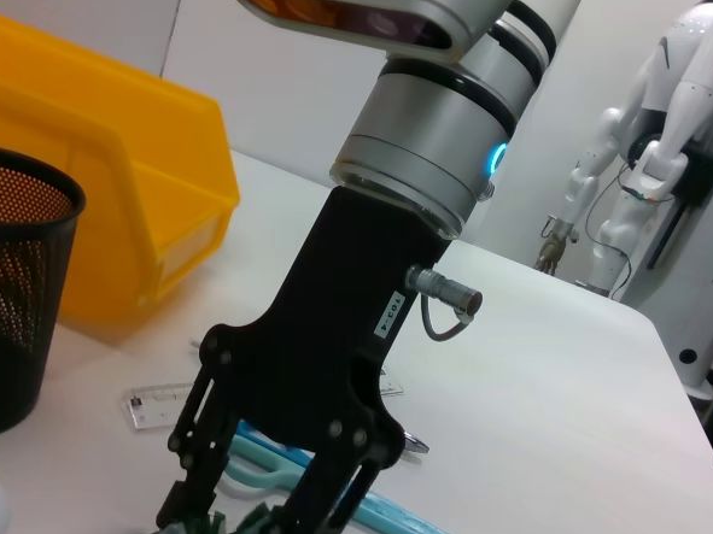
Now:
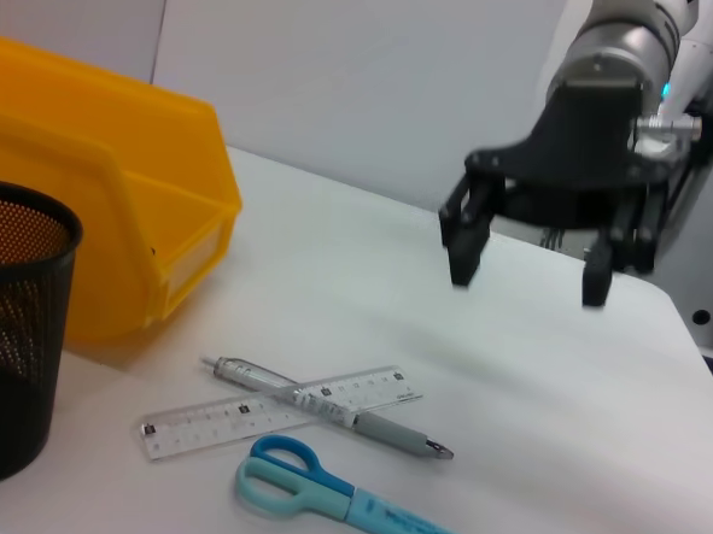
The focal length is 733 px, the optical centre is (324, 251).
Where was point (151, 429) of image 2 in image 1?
[137, 402]
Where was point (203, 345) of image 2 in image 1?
[193, 329]
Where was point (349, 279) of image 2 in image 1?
hidden
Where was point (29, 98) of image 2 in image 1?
[41, 82]
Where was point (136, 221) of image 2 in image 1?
[137, 200]
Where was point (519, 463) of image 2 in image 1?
[493, 463]
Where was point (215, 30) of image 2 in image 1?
[225, 35]
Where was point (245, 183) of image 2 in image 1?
[245, 185]
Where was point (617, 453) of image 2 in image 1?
[589, 462]
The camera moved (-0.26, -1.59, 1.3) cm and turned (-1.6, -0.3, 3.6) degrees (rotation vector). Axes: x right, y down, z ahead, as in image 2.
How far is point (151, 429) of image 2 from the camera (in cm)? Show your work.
Same point in image 1: (137, 402)
Lens distortion: small
Corrected for the turn = (137, 402) rotated by (1.6, 0.3, -3.6) degrees = (151, 392)
Disparity in y = 392 − 429 = -37 px
Pixels from centre = 392 − 251 = 141 px
Depth = (focal length × move down − pixels from centre × move ahead) / disparity = (733 × (-1.59) − 141 × 1.3) / (-37) = (-1165.47 − 183.3) / (-37) = -1348.77 / (-37) = 36.5 cm
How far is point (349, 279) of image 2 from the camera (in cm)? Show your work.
Same point in image 1: hidden, so can't triangulate
Estimated depth ≈ 58.3 cm
